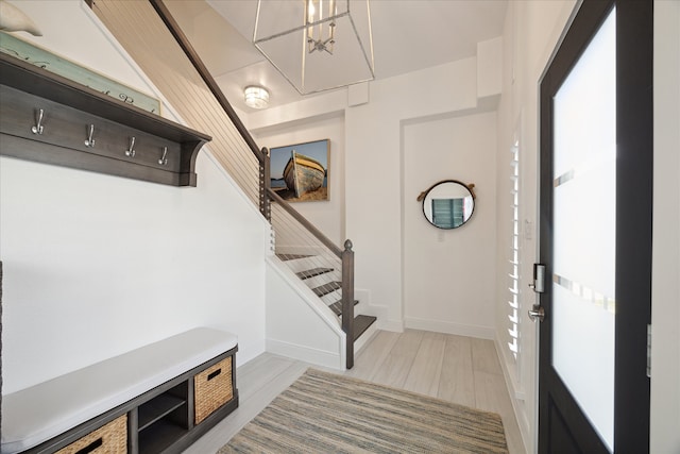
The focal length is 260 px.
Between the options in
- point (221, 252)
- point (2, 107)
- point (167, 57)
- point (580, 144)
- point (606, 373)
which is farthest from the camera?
point (167, 57)

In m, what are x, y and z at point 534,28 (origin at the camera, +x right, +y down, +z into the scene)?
(1.06, -1.08, 1.40)

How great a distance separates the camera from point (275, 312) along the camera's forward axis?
2.61m

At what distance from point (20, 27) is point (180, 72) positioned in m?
2.93

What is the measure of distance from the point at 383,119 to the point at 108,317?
3.29 m

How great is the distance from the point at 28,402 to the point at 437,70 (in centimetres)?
416

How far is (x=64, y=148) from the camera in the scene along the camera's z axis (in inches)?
51.6

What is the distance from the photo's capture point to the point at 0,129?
1.11m

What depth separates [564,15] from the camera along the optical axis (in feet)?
3.08

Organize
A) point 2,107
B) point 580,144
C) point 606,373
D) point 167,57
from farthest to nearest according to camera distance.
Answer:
point 167,57
point 2,107
point 580,144
point 606,373

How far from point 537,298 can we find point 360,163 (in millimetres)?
2608

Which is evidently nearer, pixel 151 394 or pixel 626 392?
pixel 626 392

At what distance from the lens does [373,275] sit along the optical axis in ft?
11.1

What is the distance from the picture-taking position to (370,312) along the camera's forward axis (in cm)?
338

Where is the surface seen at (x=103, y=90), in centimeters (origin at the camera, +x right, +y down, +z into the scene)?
(-147, -85, 160)

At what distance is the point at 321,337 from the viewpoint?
240 centimetres

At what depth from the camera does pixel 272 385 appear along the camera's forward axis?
2.08m

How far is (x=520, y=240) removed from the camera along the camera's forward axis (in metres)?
1.68

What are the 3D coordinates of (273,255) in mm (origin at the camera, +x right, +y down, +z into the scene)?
(-712, 307, 2744)

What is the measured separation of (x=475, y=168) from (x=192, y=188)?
304cm

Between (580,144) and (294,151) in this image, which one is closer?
(580,144)

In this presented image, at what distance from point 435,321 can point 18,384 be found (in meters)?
3.43

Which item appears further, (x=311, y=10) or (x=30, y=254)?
(x=311, y=10)
